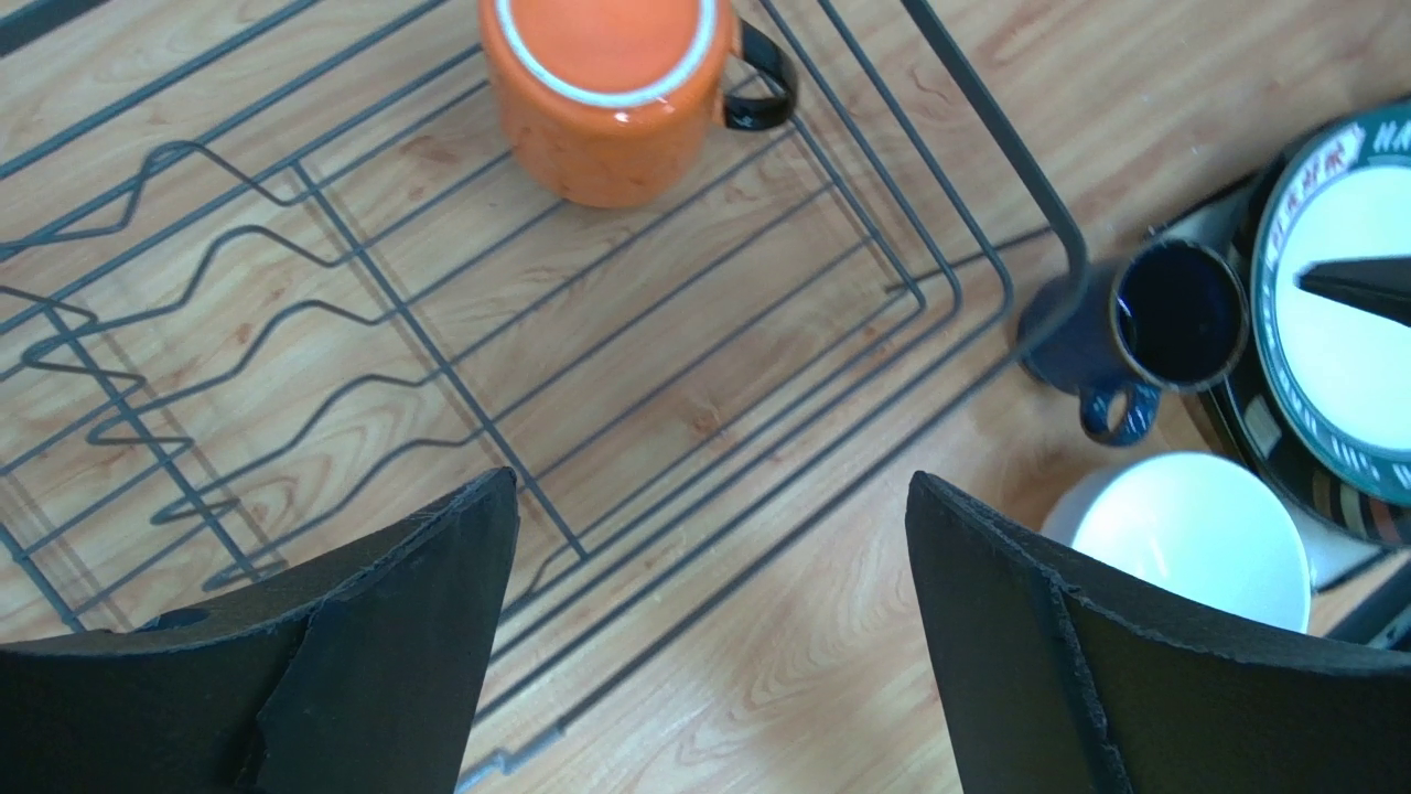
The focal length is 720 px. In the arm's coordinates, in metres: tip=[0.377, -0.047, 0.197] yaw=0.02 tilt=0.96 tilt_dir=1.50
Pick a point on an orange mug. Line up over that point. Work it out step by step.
Orange mug: at (605, 90)
Where the gripper would land: (662, 475)
Error right in the picture ~ -0.027 m
Error up in the picture ~ 0.125 m
Picture right, in the arm's axes = (cos(yaw), sin(yaw)) = (cos(0.02), sin(0.02)) = (1.000, 0.020)
Picture up, in the arm's axes = (-sin(yaw), cos(yaw)) = (-0.020, 1.000)
Move = error right * picture right + error up * picture up = -0.027 * (1.000, 0.020) + 0.125 * (-0.020, 1.000) = (-0.029, 0.124) m
Goal = tip + move = (0.377, -0.047) + (-0.029, 0.124) = (0.348, 0.077) m
Length of the move = sqrt((-0.029)**2 + 0.124**2) = 0.127 m
Already lined up (within 0.02 m)? 0.127 >= 0.02, so no
